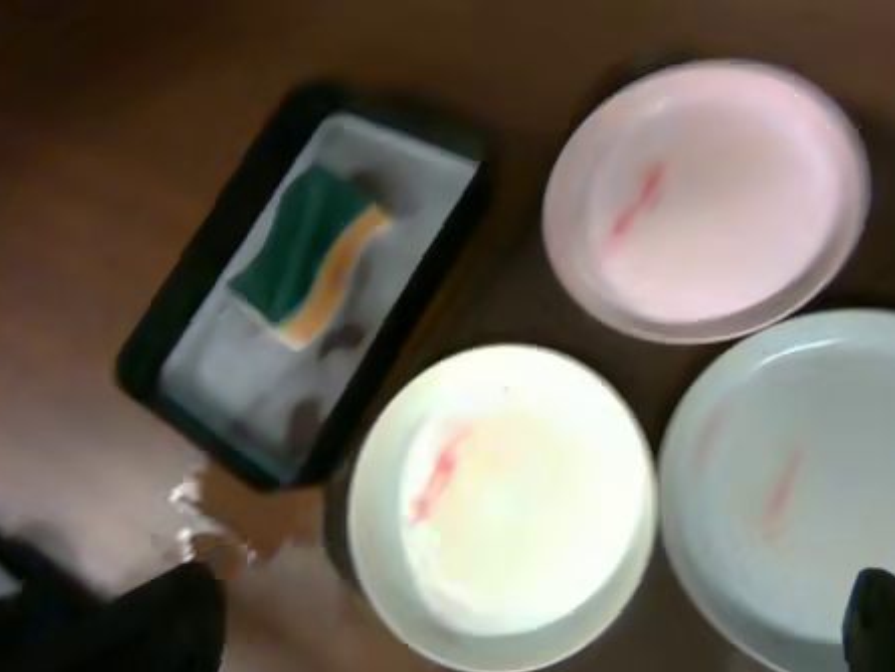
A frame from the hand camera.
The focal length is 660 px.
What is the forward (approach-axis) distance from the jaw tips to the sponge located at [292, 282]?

0.366 metres

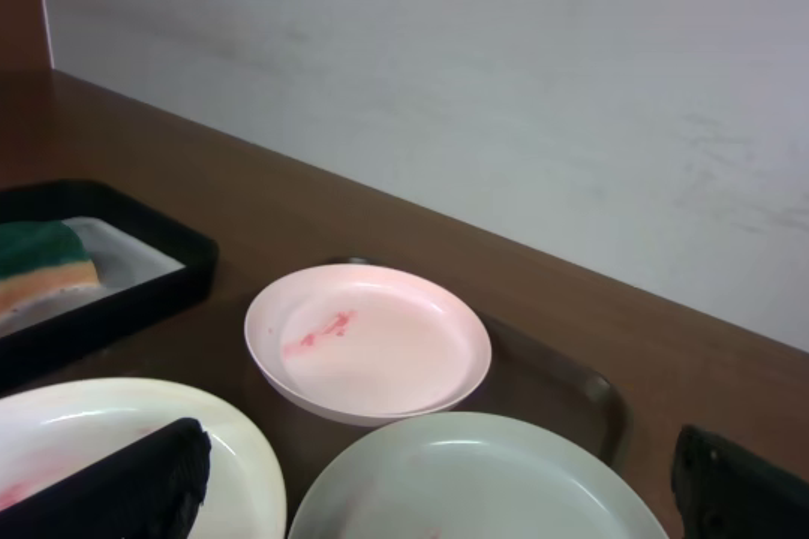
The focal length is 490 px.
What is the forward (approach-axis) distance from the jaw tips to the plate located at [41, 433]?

0.124 metres

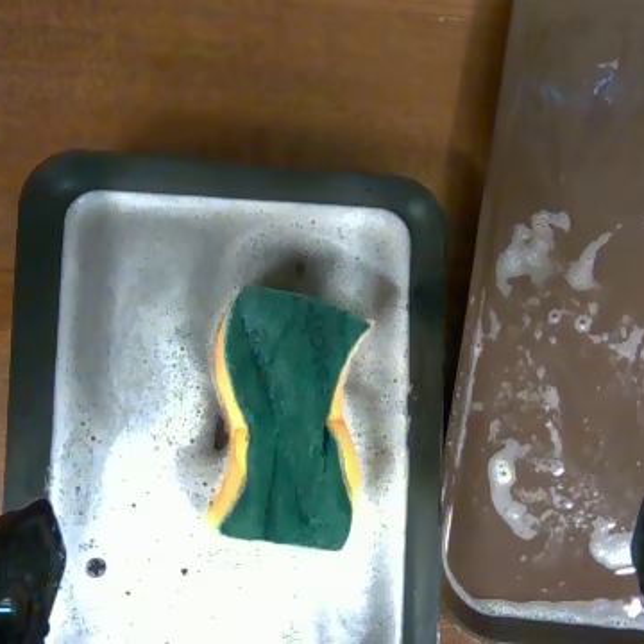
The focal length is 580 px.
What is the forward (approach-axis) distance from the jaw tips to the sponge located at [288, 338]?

0.166 metres

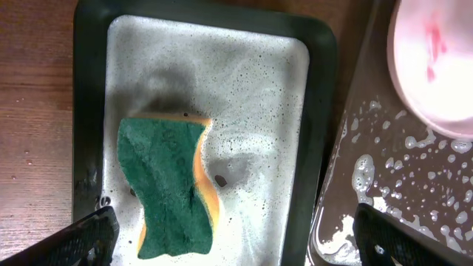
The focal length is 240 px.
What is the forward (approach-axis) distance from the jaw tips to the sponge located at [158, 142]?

0.088 metres

